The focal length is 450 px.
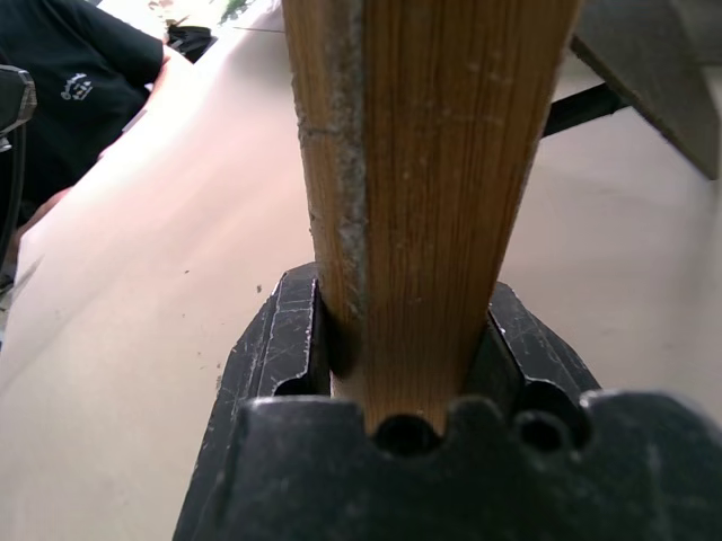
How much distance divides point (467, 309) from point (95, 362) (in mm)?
283

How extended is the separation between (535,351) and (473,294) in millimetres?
13

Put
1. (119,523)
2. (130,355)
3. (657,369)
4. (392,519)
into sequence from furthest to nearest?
(130,355), (119,523), (657,369), (392,519)

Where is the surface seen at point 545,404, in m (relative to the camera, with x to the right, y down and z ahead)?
(0.028, 0.020, 0.064)

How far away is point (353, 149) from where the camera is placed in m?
0.06

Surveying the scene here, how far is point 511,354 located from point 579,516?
27 mm

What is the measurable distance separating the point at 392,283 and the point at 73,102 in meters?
1.02

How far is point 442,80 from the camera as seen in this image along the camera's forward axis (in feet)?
0.19

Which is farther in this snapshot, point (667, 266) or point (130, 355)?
point (130, 355)

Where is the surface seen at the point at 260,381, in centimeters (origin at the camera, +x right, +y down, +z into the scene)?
(-1.3, 1.6, 6.2)

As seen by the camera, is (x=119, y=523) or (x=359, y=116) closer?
(x=359, y=116)

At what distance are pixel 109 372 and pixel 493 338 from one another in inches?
10.12

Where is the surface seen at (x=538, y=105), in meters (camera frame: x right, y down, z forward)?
(0.026, -0.023, 0.062)

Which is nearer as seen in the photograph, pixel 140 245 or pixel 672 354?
pixel 672 354

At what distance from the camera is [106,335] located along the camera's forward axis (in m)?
0.30

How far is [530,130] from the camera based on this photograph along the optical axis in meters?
0.06

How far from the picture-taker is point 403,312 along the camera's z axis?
69mm

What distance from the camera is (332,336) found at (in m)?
0.08

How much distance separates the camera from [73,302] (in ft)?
1.20

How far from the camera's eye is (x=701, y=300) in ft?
0.37

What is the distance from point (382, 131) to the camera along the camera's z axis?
0.06 m

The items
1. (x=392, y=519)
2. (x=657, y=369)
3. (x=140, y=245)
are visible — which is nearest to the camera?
(x=392, y=519)
